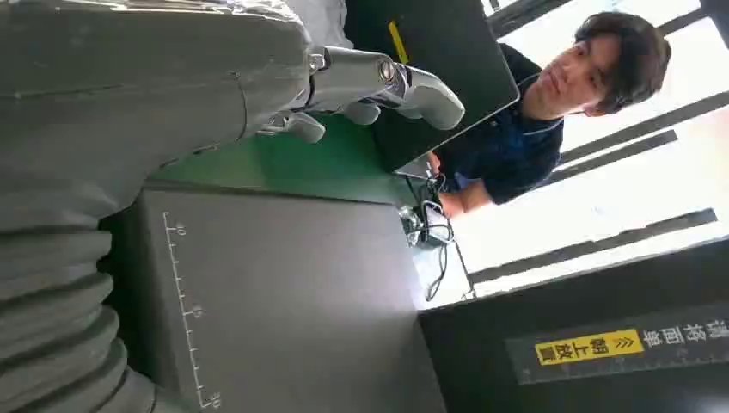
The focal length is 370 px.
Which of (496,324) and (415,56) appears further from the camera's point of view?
(415,56)

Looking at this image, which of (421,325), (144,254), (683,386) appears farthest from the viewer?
(421,325)

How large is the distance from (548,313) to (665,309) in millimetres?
94

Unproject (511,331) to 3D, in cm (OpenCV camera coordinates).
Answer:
(14.3, 12.5, 37.3)

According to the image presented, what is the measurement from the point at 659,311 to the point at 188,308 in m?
0.37

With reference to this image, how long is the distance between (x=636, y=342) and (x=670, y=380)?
0.119ft

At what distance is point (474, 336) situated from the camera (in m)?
0.39

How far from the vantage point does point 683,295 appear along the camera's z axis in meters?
0.31

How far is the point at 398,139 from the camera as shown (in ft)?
1.87

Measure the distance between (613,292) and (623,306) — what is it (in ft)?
0.05

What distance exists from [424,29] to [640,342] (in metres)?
0.44

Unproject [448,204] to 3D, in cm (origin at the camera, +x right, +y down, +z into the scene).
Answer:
(20.9, -1.1, 99.3)

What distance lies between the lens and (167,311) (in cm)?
19.0

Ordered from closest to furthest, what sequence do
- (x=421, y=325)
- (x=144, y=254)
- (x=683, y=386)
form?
1. (x=144, y=254)
2. (x=683, y=386)
3. (x=421, y=325)

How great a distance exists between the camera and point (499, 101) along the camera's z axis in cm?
45.7

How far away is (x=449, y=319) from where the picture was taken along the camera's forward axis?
40.6cm

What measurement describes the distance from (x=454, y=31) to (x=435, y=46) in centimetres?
3.3

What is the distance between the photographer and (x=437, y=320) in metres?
0.41

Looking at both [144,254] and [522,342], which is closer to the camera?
[144,254]

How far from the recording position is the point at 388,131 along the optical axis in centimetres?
57.9

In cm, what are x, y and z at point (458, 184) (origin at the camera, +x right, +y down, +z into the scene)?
(23.8, -6.4, 99.6)

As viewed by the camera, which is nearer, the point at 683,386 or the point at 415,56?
the point at 683,386

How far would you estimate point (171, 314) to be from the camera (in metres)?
0.19
